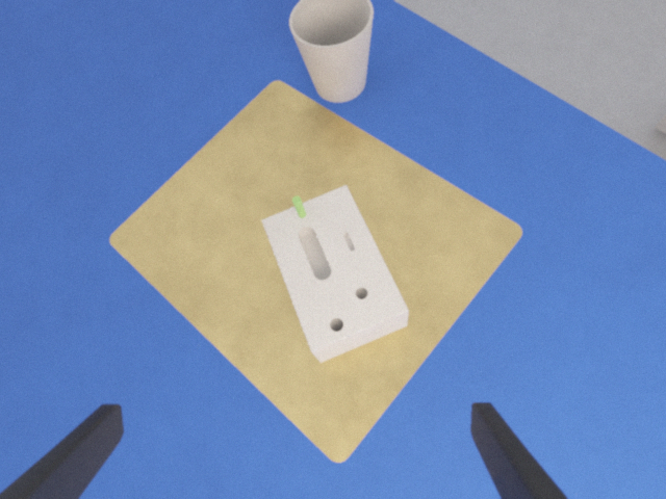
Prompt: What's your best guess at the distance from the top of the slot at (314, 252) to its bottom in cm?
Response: 1.6

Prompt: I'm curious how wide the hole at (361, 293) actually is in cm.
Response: 1.1

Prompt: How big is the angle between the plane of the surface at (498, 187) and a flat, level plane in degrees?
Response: 0

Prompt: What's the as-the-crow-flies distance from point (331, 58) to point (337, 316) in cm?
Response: 27.4

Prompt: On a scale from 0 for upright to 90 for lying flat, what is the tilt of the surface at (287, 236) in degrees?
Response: 90

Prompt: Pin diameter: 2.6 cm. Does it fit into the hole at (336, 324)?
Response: no

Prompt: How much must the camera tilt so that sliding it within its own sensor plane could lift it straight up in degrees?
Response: 66

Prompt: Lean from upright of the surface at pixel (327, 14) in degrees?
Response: 8

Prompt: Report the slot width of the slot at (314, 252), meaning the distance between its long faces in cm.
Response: 1.6

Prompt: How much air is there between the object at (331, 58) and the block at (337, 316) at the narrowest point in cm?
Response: 14.3

